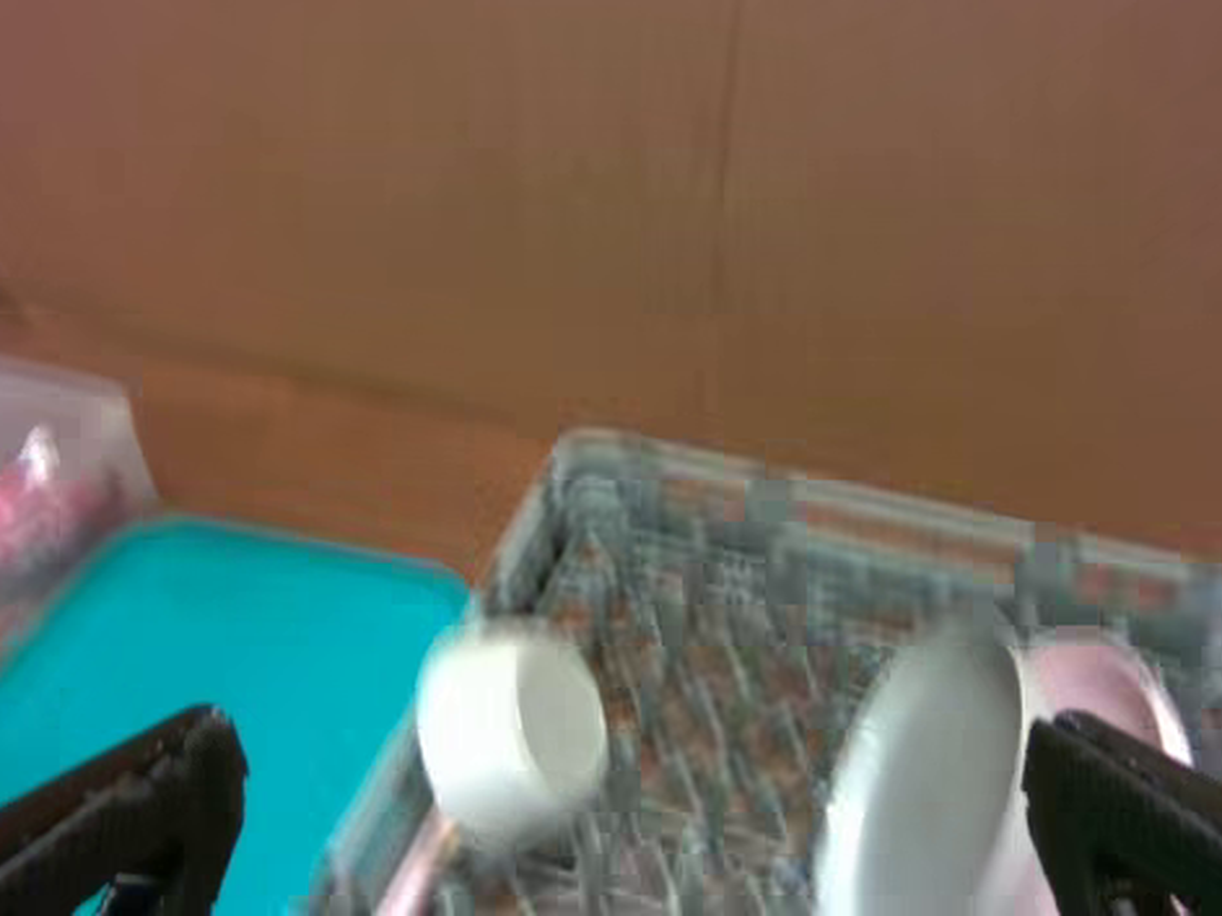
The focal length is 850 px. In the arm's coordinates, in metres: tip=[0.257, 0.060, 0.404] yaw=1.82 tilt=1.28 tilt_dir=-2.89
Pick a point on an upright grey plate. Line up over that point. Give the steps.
Upright grey plate: pixel (927, 759)
Spot straight below the gripper: below the picture
Offset right in the picture ≈ 0.152 m
Offset up in the picture ≈ 0.172 m
Picture right, in the arm's axes = (cos(yaw), sin(yaw)) = (cos(1.82), sin(1.82)) = (-0.247, 0.969)
Picture up, in the arm's axes = (-sin(yaw), cos(yaw)) = (-0.969, -0.247)
Move = offset right × picture right + offset up × picture up = 0.152 × (-0.247, 0.969) + 0.172 × (-0.969, -0.247) = (-0.204, 0.105) m
New position = tip + move = (0.257, 0.060) + (-0.204, 0.105) = (0.053, 0.165) m
Length of the move = √((-0.204)² + 0.105²) = 0.229 m
Lined up to begin with (within 0.02 m)? 0.229 ≥ 0.02, so no
